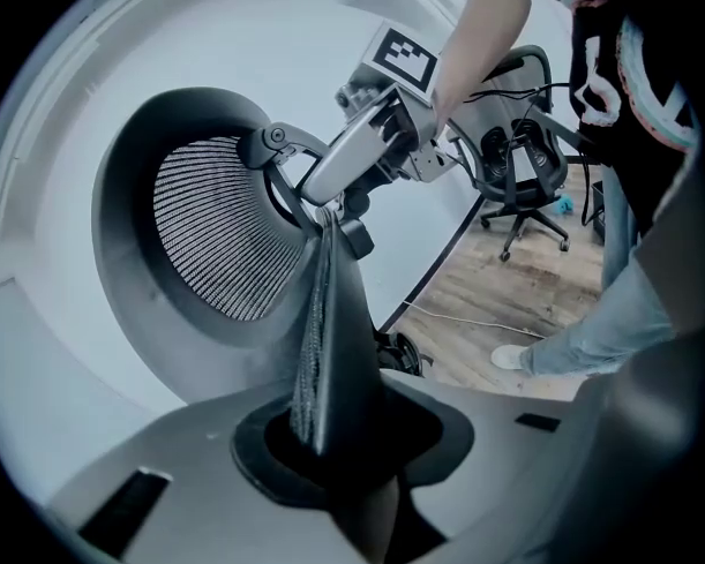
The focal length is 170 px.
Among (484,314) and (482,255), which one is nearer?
(484,314)

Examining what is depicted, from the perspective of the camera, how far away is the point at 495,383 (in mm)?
587

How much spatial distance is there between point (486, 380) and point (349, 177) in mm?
954

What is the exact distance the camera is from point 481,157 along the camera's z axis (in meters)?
0.60

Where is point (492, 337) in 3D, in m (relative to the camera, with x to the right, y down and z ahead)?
(0.696, 0.273, 0.714)

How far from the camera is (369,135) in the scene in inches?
4.67

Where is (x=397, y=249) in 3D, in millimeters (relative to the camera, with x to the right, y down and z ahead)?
(274, -197, 1034)

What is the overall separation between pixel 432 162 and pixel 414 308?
1.09 meters

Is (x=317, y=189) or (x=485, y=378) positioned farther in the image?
(x=485, y=378)

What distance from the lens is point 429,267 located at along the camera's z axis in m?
1.17

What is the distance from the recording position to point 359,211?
22.8cm

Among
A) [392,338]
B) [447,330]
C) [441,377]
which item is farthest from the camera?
[447,330]

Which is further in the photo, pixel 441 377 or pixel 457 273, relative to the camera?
pixel 457 273

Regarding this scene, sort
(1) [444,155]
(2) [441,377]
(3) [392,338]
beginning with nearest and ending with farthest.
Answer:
(1) [444,155] → (3) [392,338] → (2) [441,377]

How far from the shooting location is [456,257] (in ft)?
3.75

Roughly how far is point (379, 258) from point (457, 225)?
72.3cm

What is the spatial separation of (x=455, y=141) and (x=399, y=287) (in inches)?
37.26

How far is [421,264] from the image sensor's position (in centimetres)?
113.5

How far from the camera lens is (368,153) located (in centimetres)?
12.8

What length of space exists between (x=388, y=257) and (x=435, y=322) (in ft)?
1.59

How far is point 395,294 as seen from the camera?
1.12 metres

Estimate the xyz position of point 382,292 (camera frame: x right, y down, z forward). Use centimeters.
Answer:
(18.8, 6.5, 107.6)

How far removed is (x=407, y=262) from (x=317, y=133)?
0.89m
